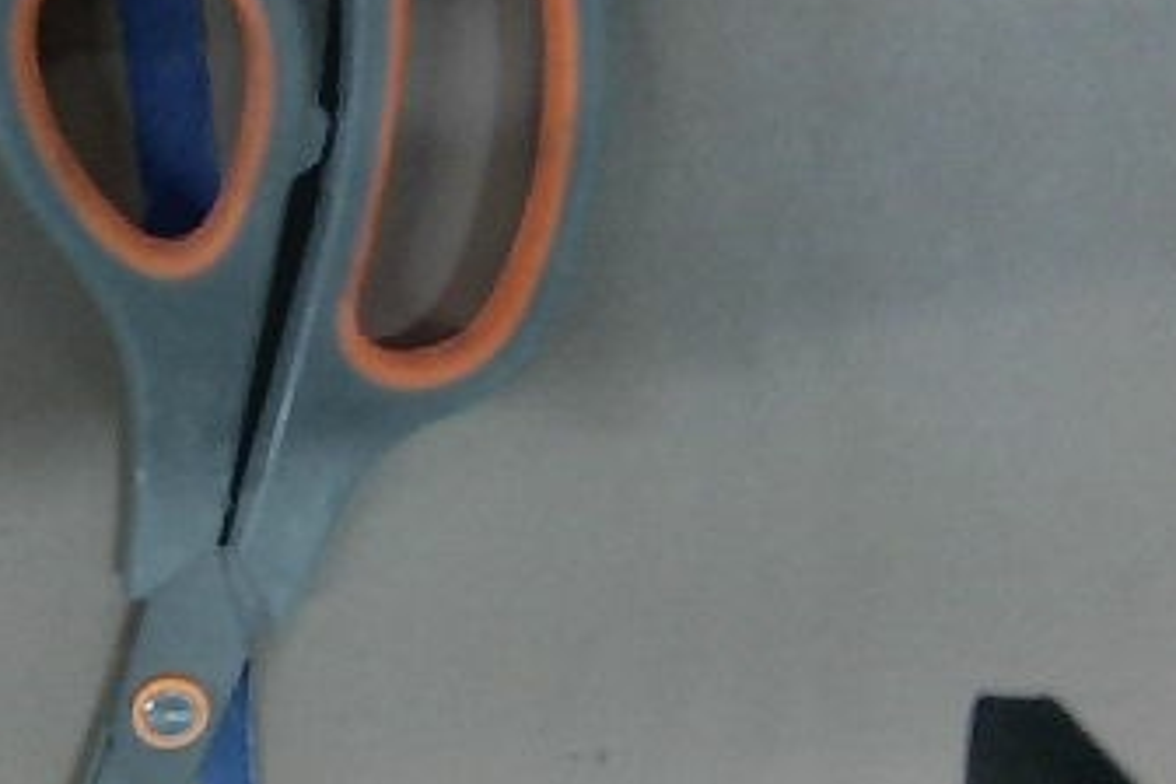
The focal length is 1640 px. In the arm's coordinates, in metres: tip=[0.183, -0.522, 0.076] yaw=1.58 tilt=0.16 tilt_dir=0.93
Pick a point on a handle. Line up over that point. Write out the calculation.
Handle: at (351, 390)
Where the gripper would land: (386, 472)
Offset right in the picture: about -0.006 m
Offset up in the picture: about 0.015 m
Picture right, in the arm's axes = (cos(yaw), sin(yaw)) = (cos(1.58), sin(1.58)) = (-0.009, 1.000)
Picture up, in the arm's axes = (-sin(yaw), cos(yaw)) = (-1.000, -0.009)
Move = offset right * picture right + offset up * picture up = -0.006 * (-0.009, 1.000) + 0.015 * (-1.000, -0.009) = (-0.015, -0.006) m
Goal = tip + move = (0.183, -0.522) + (-0.015, -0.006) = (0.168, -0.528) m
Length of the move = sqrt((-0.015)^2 + (-0.006)^2) = 0.016 m
Lined up before the move (within 0.02 m)? 0.016 < 0.02, so yes
